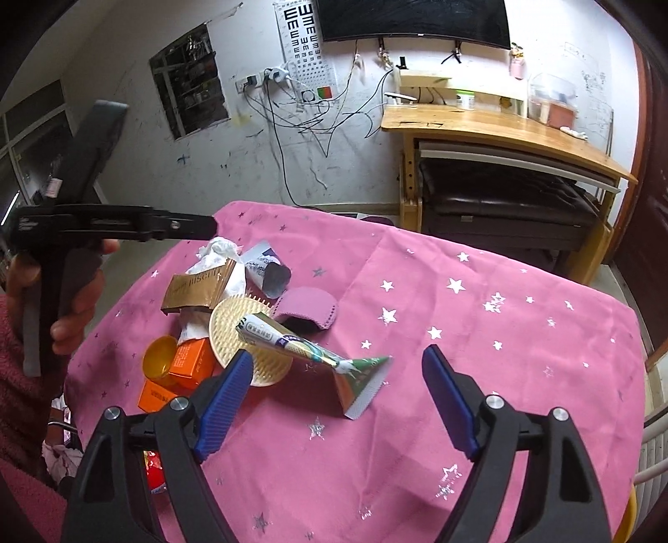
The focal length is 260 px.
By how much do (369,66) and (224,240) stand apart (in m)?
1.333

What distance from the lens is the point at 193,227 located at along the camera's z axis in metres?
0.157

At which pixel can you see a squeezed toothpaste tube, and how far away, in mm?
[309, 354], 129 mm

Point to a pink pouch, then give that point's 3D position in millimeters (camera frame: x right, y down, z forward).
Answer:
(304, 311), at (-22, 19, 183)

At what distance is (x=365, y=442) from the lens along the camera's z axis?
128 mm

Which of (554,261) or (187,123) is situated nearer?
(554,261)

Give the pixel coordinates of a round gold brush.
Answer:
[247, 346]

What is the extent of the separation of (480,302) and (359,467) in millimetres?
149

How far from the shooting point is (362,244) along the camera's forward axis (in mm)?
251

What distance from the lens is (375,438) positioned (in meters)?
0.129

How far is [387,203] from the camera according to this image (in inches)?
61.52

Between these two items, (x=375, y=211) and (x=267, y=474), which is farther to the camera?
(x=375, y=211)

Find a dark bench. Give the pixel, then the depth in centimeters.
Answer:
(509, 199), 77.4 centimeters

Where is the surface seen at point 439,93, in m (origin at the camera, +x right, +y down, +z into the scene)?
(0.541, -0.995, 0.973)

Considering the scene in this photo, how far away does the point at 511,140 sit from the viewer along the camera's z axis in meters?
0.563

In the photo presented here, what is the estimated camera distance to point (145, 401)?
0.131 meters

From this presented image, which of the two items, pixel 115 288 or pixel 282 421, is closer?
pixel 282 421

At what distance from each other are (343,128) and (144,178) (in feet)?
6.265

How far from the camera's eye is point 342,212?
1669 mm

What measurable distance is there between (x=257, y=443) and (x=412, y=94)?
4.848ft

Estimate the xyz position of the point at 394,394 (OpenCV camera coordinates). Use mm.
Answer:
(36, 68, 146)

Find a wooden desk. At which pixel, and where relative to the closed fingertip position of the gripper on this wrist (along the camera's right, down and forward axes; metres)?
(502, 130), offset (0.573, -0.571, 0.495)
